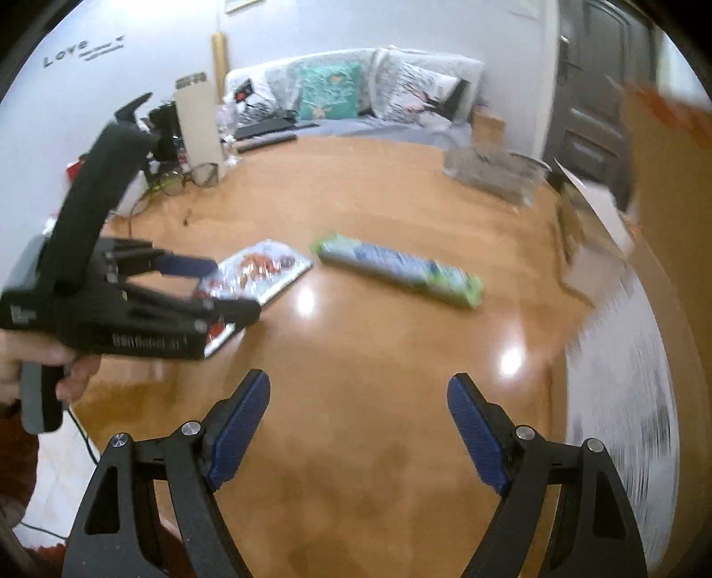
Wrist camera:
In this photo, does the spot at x=311, y=306 lie less than 10 cm from the point the shot was taken from? (Y/N)
Answer:
N.
How far away does the spot at x=177, y=401 sit from the point where this was shot?
Answer:
14.1 cm.
I'm trying to figure out if the spot at x=147, y=272 or the spot at x=386, y=111 is closer to the camera. Which?
Answer:
The spot at x=147, y=272.
Estimate depth: the spot at x=251, y=186.
Answer:
36.5 cm.
